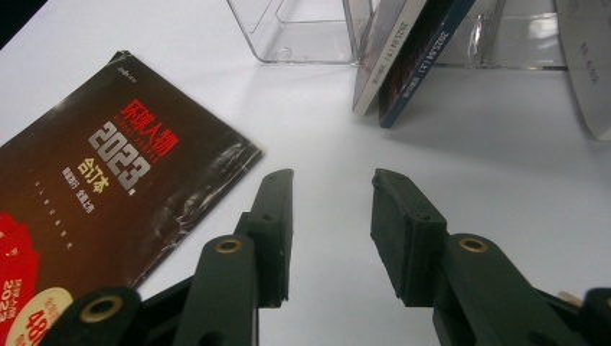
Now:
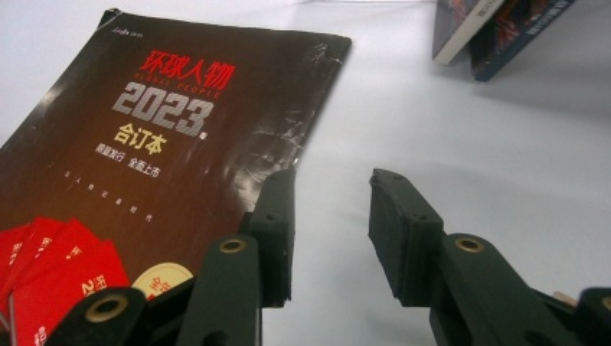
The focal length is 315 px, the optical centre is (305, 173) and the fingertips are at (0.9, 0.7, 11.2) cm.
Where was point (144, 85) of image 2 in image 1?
[116, 129]
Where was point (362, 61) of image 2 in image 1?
[303, 112]
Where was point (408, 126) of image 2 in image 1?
[334, 162]
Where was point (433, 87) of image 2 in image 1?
[353, 133]
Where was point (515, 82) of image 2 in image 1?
[412, 129]
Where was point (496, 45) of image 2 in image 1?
[389, 103]
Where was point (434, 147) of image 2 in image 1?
[352, 179]
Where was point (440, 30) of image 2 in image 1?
[356, 90]
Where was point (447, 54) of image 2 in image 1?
[361, 107]
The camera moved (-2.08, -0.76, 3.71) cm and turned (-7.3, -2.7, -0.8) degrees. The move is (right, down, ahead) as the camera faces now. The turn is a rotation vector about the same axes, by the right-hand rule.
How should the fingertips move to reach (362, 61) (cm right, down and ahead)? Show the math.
Match in image 1: (303, 112)
Lens distortion: small
With the camera's turn undone = (303, 112) rotated by (7.3, 2.7, 0.8) degrees = (319, 69)
Shift in x = 319 - 362 = -43 px
Pixels from centre = 319 - 305 = 14 px
Depth = (focal length * move right - pixels from centre * move ahead) / shift = (315 * (-2.08) - 14 * 3.71) / (-43) = (-655.2 - 51.94) / (-43) = -707.14 / (-43) = 16.4 cm
Right of the camera = (x - centre x) * depth / focal length = (362 - 305) * 16.4 / 315 = 3.0 cm
Down from the camera = (y - centre y) * depth / focal length = (61 - 173) * 16.4 / 315 = -5.8 cm
From the fingertips = (right, down, depth) - fingertips = (3.0, -5.8, 16.4) - (0.9, 0.7, 11.2) = (2.1, -6.5, 5.2) cm
Would the fingertips close on that exact spot? no
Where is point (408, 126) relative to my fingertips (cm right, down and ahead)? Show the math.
Match in image 1: (334, 162)
Lens distortion: small
With the camera's turn undone = (334, 162) rotated by (7.3, 2.7, 0.8) degrees = (350, 122)
Shift in x = 350 - 408 = -58 px
Pixels from centre = 350 - 305 = 45 px
Depth = (focal length * move right - pixels from centre * move ahead) / shift = (315 * (-2.08) - 45 * 3.71) / (-58) = (-655.2 - 166.95) / (-58) = -822.15 / (-58) = 14.2 cm
Right of the camera = (x - centre x) * depth / focal length = (408 - 305) * 14.2 / 315 = 4.6 cm
Down from the camera = (y - centre y) * depth / focal length = (126 - 173) * 14.2 / 315 = -2.1 cm
From the fingertips = (right, down, depth) - fingertips = (4.6, -2.1, 14.2) - (0.9, 0.7, 11.2) = (3.7, -2.8, 3.0) cm
Would the fingertips close on that exact spot? no
